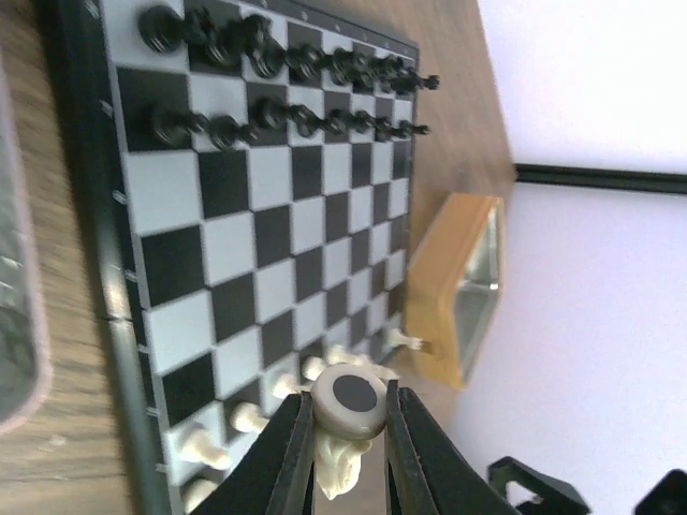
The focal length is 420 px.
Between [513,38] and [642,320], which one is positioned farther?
[642,320]

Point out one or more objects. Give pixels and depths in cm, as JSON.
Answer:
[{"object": "gold tin", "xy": [428, 290], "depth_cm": 41.9}]

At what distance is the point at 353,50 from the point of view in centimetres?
26.7

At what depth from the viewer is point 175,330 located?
0.191 meters

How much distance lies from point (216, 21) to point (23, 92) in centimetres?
8.0

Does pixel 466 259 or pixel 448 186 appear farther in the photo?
pixel 448 186

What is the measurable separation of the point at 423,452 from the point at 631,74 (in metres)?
0.670

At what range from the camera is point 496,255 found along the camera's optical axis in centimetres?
57.8

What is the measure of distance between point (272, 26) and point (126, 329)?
6.24 inches

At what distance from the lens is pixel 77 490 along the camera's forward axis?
7.13 inches

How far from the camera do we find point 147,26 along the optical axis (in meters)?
0.152

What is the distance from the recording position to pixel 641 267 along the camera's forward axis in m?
0.720

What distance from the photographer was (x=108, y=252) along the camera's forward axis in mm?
160

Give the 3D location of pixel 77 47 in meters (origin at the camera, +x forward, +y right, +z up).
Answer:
(0.139, -0.090, 0.071)

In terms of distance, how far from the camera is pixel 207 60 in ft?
0.590

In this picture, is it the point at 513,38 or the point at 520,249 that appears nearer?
the point at 513,38

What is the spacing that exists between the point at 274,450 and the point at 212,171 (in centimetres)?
15.3

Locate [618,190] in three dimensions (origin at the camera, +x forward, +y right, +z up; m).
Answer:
(0.777, 0.506, 0.132)
